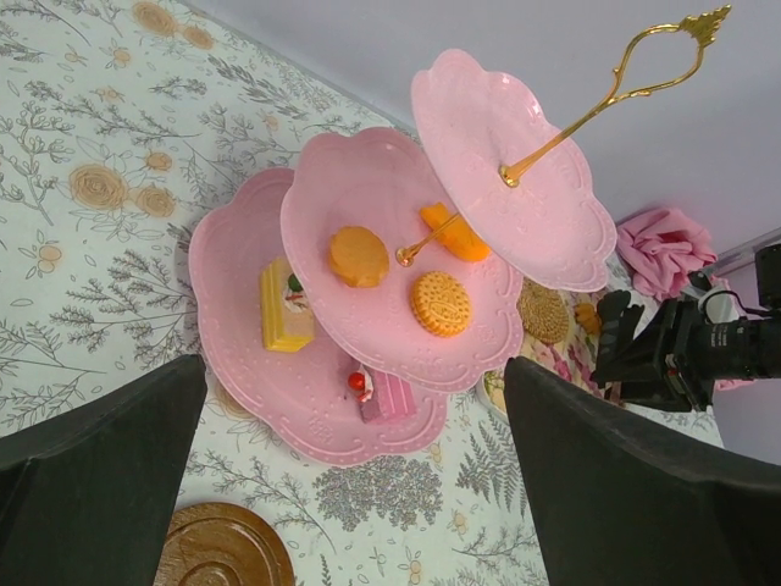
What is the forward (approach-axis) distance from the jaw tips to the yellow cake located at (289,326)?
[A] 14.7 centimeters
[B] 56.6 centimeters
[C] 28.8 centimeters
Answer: A
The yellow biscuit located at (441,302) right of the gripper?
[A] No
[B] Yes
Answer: B
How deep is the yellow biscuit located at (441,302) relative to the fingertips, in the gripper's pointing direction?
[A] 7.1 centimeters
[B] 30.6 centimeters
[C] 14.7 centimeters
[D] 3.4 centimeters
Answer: C
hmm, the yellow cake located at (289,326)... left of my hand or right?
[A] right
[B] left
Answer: B
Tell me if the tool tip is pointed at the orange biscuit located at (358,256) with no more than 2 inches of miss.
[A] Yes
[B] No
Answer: B
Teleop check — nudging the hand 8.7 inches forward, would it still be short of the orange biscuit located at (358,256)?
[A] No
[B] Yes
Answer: A
